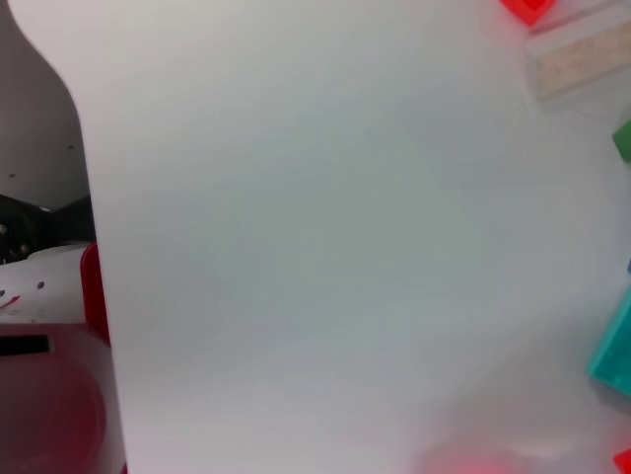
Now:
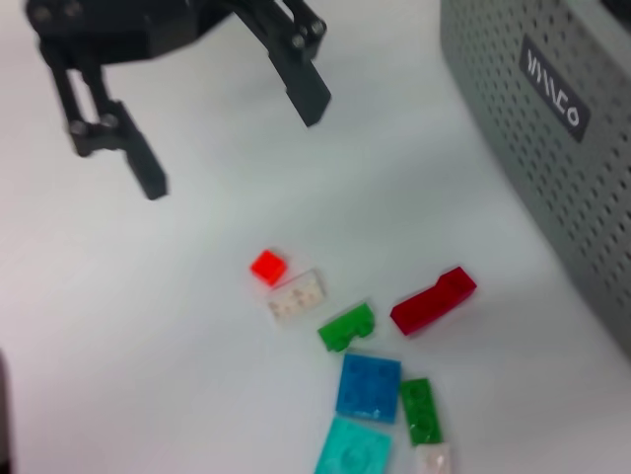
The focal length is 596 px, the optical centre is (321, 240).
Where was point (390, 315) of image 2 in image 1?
out of view
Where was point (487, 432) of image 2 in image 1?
out of view
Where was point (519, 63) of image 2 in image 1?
out of view
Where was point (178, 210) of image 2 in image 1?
out of view
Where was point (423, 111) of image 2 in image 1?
out of view
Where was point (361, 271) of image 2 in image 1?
out of view
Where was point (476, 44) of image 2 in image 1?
out of view
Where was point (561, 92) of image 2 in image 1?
out of view
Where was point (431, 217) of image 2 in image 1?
out of view
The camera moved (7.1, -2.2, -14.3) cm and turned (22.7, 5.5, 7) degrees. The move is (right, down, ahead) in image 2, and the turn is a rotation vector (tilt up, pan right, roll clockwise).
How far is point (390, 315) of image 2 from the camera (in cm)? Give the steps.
In image 1: out of view, so can't triangulate
Depth ≈ 33.3 cm
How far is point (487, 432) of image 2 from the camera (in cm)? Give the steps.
In image 1: out of view, so can't triangulate
Depth ≈ 30.6 cm
